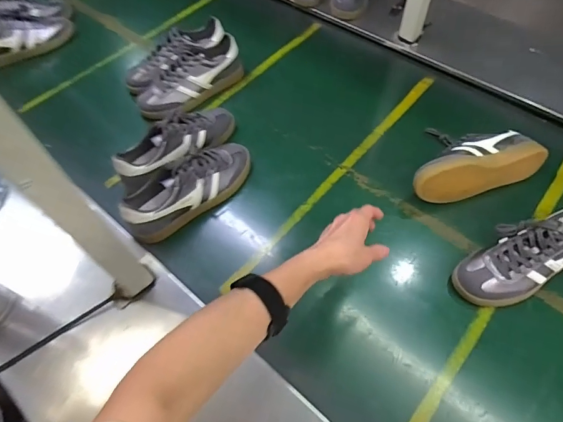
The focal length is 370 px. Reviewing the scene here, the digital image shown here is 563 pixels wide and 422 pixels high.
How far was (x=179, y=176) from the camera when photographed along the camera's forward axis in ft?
2.159

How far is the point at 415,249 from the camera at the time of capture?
668mm

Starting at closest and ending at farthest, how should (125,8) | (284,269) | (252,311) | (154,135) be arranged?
1. (252,311)
2. (284,269)
3. (154,135)
4. (125,8)

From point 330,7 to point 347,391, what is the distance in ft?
3.130

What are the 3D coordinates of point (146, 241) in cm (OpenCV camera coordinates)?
(-24.4, 5.5, 67.8)

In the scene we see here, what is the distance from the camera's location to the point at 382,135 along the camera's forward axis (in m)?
0.818

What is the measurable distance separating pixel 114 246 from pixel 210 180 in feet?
0.769

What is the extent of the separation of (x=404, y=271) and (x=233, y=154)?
0.390m

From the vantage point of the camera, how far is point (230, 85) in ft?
2.988

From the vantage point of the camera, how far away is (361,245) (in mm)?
446

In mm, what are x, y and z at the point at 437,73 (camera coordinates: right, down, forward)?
(377, -334, 901)

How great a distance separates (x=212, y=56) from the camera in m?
0.868

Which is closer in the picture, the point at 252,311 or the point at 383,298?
the point at 252,311

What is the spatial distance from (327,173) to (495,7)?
226.6 centimetres

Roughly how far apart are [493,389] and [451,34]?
84.9cm

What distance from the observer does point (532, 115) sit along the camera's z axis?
0.821m

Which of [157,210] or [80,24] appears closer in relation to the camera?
[157,210]

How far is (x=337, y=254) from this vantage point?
414 millimetres

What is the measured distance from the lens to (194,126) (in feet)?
2.451

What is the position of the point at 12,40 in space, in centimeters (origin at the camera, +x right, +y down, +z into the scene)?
(-68.1, -43.3, 95.6)

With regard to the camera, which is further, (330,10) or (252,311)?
(330,10)

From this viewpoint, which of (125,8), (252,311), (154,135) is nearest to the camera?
(252,311)

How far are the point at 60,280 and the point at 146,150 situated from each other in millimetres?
488
